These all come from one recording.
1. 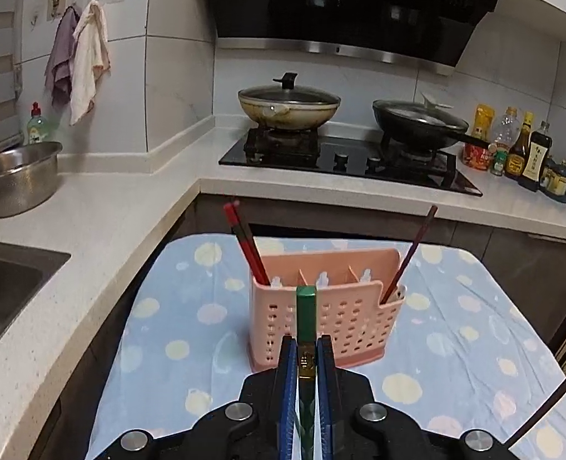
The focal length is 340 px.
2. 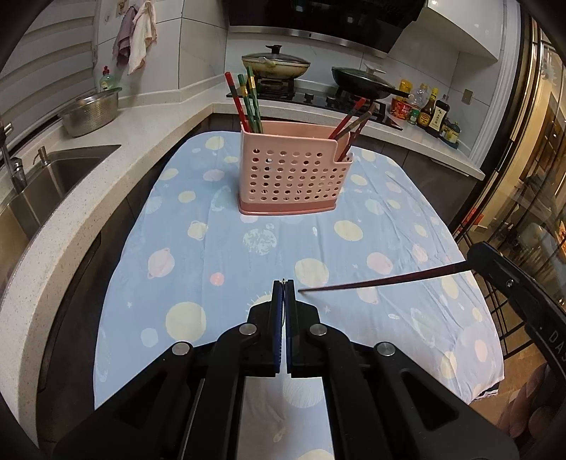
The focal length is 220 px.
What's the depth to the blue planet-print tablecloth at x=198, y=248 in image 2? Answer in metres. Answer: 0.302 m
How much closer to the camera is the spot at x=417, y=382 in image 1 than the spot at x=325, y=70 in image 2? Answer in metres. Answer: 0.608 m
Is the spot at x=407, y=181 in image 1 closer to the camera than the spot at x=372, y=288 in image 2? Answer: No
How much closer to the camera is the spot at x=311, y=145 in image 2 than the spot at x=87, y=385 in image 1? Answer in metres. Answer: 0.087 m
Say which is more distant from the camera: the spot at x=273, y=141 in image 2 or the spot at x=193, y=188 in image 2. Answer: The spot at x=193, y=188 in image 2
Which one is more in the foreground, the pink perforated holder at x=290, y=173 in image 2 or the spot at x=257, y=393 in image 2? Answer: The spot at x=257, y=393 in image 2
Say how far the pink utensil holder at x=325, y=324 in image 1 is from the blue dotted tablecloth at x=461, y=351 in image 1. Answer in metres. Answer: 0.248 m
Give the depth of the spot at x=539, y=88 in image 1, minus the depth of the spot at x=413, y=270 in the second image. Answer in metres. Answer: 0.761 m
